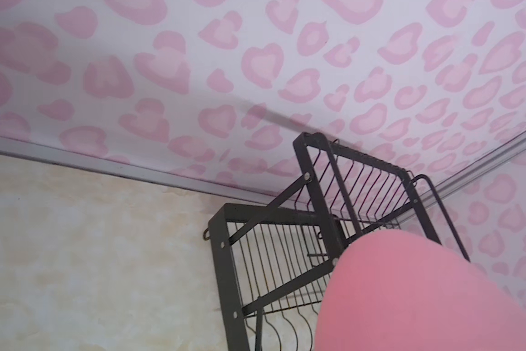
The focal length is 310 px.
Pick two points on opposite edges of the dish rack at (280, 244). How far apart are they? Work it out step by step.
True span ≈ 38.6 cm
Edge pixels: (226, 341), (410, 173)
Span in the image = √((410 − 226)² + (341 − 173)²) = 249 px
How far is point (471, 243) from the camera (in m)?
0.810
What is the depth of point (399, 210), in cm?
54.7
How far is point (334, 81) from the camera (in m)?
0.465
